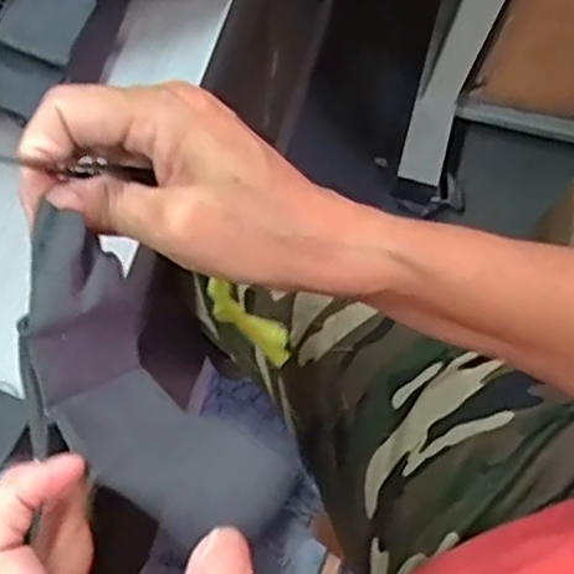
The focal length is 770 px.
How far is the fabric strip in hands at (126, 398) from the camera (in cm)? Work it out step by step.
Edges: (34, 221), (261, 533)
Actual size ~ 12.8 cm
Size in the image = sqrt((261 - 34)**2 + (533 - 221)**2) = 386 px
Depth = focal length * actual size / size in the image = 770 * 12.8 / 386 = 25.5 cm
